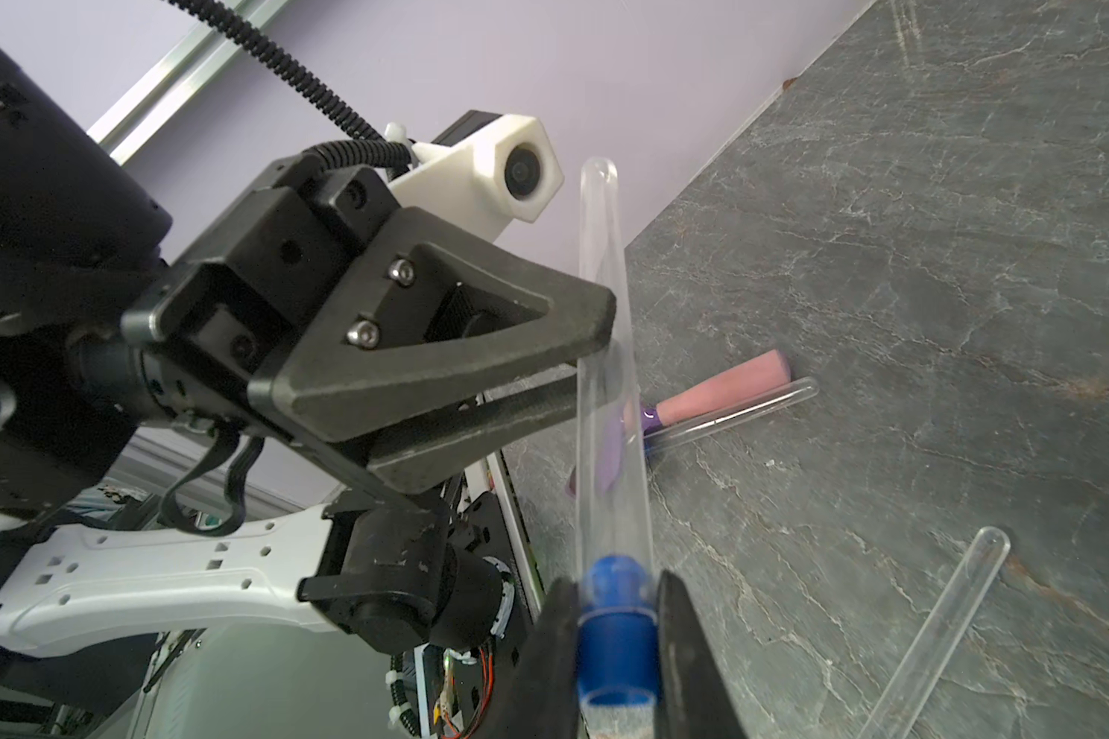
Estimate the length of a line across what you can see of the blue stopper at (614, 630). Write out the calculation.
True size ≈ 1.2 cm
Edge pixels: (580, 631), (656, 629)
Size in the image = sqrt((656 - 580)^2 + (631 - 629)^2) = 76 px
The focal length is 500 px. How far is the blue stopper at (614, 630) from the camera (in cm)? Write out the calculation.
Depth = focal length * true size / size in the image = 500 * 1.2 / 76 = 7.9 cm
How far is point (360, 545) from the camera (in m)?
0.319
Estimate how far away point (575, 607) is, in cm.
8.6
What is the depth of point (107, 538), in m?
0.315
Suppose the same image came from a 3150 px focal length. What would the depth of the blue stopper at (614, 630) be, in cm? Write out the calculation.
Depth = focal length * true size / size in the image = 3150 * 1.2 / 76 = 49.7 cm
